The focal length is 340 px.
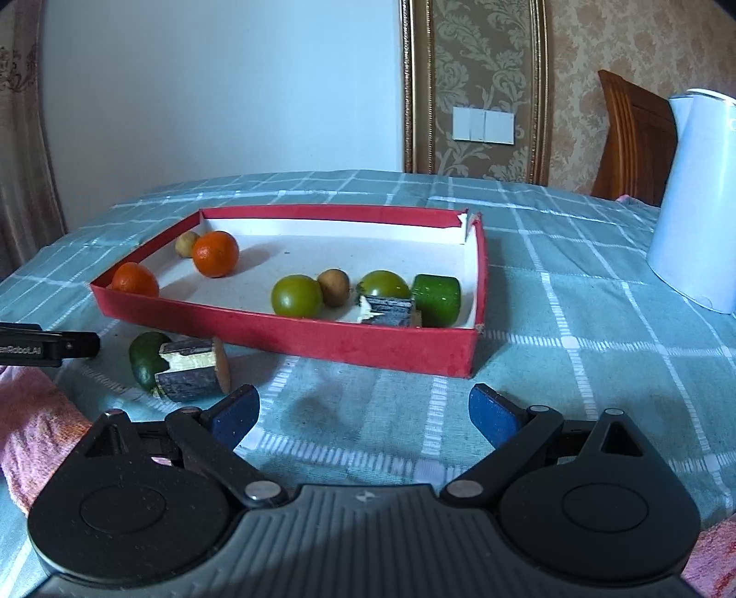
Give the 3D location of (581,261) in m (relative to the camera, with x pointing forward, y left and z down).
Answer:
(0.310, -0.228, -0.047)

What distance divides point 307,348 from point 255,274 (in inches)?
5.05

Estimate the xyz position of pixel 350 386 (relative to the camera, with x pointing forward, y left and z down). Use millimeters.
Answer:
(187, 8, 44)

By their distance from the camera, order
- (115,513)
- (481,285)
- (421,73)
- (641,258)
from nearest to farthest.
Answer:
(115,513) → (481,285) → (641,258) → (421,73)

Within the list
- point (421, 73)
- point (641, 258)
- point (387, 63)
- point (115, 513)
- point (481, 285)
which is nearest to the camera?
point (115, 513)

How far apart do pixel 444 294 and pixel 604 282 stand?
0.192 meters

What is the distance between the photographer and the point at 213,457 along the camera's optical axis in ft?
0.214

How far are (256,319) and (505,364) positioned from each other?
0.493 ft

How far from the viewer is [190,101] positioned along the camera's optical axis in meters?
0.768

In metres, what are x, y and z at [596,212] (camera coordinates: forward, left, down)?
(0.470, -0.391, -0.159)

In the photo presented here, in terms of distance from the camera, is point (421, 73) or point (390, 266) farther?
point (421, 73)

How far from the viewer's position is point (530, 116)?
755 millimetres

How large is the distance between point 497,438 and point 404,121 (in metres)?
0.831

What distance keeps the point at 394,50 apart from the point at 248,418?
959 millimetres

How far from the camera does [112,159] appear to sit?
821 mm

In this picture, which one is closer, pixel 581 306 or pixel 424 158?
pixel 581 306

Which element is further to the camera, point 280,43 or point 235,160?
point 235,160

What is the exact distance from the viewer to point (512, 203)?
1.534 ft

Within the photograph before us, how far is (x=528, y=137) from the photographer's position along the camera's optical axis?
31.05 inches

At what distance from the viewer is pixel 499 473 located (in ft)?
0.198

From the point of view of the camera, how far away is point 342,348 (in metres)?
0.190

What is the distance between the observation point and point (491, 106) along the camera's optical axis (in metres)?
0.745

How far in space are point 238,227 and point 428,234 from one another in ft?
0.713
